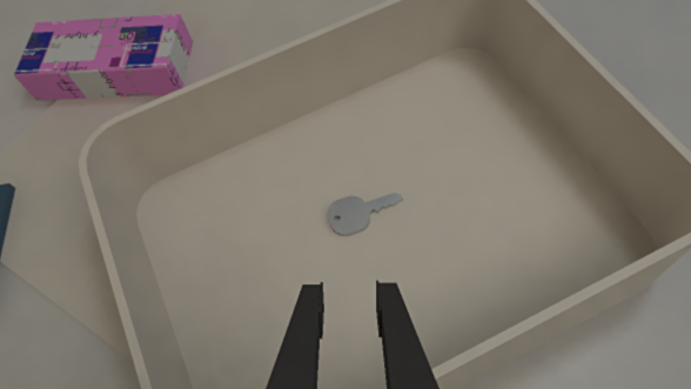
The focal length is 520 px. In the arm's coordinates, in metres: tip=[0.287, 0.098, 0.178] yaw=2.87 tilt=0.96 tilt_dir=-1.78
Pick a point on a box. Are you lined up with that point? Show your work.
Box: pixel (106, 58)
Where the gripper would land if it went straight down: (368, 363)
Error right in the image ~ -0.171 m
Error up in the image ~ 0.211 m
Image right, in the arm's axes = (cos(yaw), sin(yaw)) = (cos(2.87), sin(2.87)) = (-0.963, 0.268)
Image up, in the arm's axes = (-sin(yaw), cos(yaw)) = (-0.268, -0.963)
Move = error right * image right + error up * image up = -0.171 * (-0.963, 0.268) + 0.211 * (-0.268, -0.963) = (0.108, -0.249) m
New position = tip + move = (0.287, 0.098) + (0.108, -0.249) = (0.395, -0.151) m
Length of the move = sqrt(0.108**2 + (-0.249)**2) = 0.271 m
Lined up (within 0.02 m)? 0.271 >= 0.02, so no
